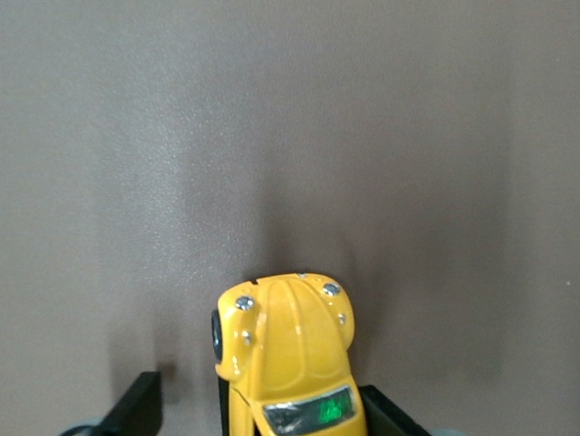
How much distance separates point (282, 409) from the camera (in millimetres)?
114

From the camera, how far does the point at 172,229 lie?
0.15 meters

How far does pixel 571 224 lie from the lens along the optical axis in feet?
0.51

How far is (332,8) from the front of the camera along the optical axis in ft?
0.48

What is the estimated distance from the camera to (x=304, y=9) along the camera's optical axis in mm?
145

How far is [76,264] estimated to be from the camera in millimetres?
149

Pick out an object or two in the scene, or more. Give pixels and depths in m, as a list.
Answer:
- yellow beetle car (288, 378): 0.116 m

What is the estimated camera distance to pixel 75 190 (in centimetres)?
14.7

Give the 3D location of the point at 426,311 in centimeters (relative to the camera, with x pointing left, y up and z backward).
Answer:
(-5.4, -3.7, -15.4)

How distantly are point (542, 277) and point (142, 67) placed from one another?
17.2 centimetres

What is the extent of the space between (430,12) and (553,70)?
51 mm

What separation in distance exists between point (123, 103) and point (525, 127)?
0.15 metres

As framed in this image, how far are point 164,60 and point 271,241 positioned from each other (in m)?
0.08

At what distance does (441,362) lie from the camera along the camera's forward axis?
15.6 cm

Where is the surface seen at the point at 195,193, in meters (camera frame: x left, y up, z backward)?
(0.035, 0.009, -0.148)
